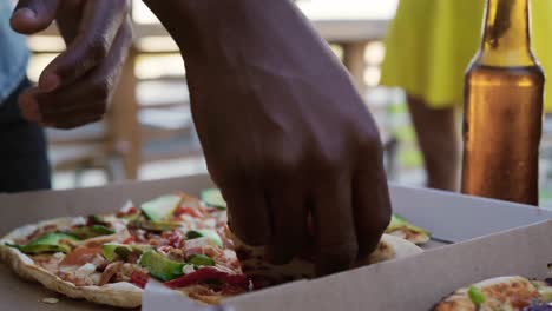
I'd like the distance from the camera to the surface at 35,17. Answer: The surface at 35,17 lies at roughly 30.3 in from the camera.
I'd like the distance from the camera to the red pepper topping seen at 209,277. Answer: The red pepper topping seen at 209,277 lies at roughly 29.0 in from the camera.
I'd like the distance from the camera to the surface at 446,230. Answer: The surface at 446,230 lies at roughly 35.8 in from the camera.
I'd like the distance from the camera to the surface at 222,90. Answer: The surface at 222,90 lies at roughly 24.7 in from the camera.
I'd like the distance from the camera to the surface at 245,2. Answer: The surface at 245,2 lies at roughly 25.3 in from the camera.
